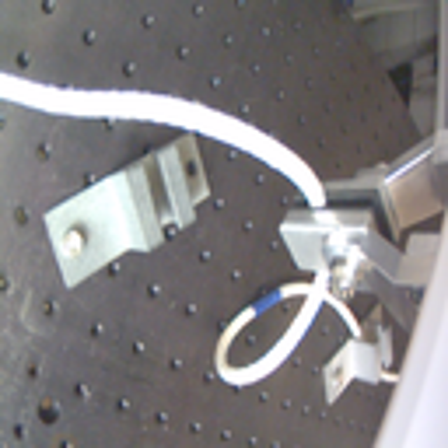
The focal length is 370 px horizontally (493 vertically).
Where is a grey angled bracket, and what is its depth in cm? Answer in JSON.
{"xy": [131, 208], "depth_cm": 16.2}
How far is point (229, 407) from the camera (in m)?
0.226
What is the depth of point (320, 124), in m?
0.278
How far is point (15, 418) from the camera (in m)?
0.150
